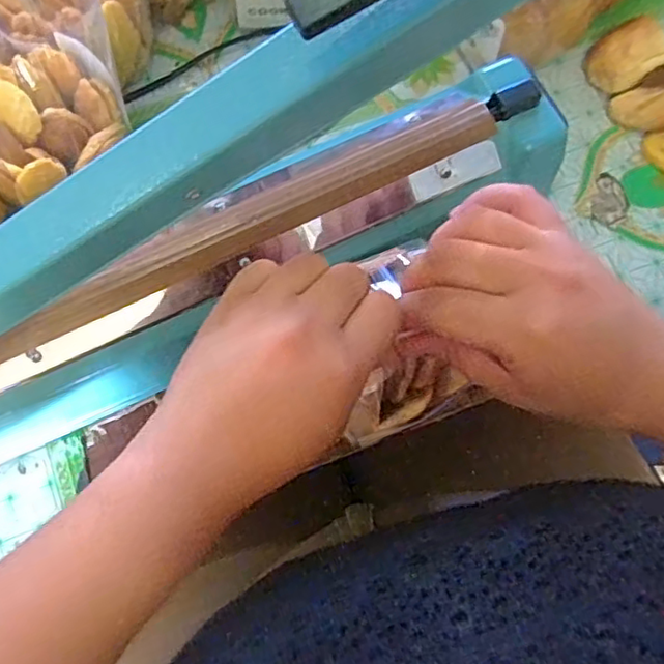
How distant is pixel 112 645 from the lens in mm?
238

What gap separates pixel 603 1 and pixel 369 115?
0.536 feet

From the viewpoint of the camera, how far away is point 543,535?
0.783 feet

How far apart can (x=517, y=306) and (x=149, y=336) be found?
204 mm

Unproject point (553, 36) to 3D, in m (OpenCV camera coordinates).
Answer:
(0.144, -0.195, 0.427)

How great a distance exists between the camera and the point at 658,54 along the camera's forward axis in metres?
0.439

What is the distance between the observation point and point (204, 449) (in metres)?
0.236

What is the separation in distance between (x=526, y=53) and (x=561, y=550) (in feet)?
1.059

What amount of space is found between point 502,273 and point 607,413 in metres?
0.068

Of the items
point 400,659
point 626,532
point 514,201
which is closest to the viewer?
point 400,659

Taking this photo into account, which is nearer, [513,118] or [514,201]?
[514,201]

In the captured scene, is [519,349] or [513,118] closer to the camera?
[519,349]

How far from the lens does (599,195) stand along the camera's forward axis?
43.7 cm

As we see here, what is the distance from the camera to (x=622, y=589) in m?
0.212

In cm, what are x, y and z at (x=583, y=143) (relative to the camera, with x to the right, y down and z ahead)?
(16.8, -12.9, 44.5)

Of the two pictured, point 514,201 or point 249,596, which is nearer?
point 249,596

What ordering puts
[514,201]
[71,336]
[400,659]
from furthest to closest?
1. [71,336]
2. [514,201]
3. [400,659]

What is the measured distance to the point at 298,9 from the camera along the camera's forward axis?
0.675 feet

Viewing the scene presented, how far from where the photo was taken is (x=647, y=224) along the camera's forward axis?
434mm

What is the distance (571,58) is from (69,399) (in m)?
0.407

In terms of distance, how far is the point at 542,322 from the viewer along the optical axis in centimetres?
24.6

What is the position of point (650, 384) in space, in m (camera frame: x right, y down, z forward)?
(0.122, 0.019, 0.265)

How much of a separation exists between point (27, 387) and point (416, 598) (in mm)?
230
